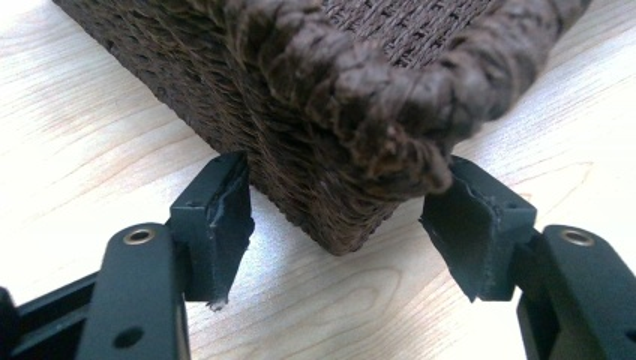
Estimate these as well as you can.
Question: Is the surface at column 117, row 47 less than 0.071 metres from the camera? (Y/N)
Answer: N.

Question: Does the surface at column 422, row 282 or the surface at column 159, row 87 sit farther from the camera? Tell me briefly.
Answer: Farther: the surface at column 159, row 87

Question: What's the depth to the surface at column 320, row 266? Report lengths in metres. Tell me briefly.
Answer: It's 0.148 metres away.

